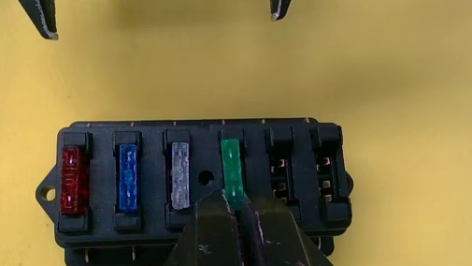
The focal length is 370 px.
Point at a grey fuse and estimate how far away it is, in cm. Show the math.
Location: (179, 176)
Opposite edges: (180, 142), (180, 209)
Apparent size = 209 - 142 = 67 px
True size ≈ 1.9 cm
Distance from the camera = focal length * true size / apparent size = 370 * 1.9 / 67 = 10.5 cm
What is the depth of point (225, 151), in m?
0.107
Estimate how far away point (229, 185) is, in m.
0.103
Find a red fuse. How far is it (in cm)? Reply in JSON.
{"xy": [72, 180], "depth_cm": 10.2}
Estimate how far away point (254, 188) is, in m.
0.107
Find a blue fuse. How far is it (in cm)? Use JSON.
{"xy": [127, 180], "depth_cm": 10.3}
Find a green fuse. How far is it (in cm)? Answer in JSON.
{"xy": [231, 162], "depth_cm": 10.6}
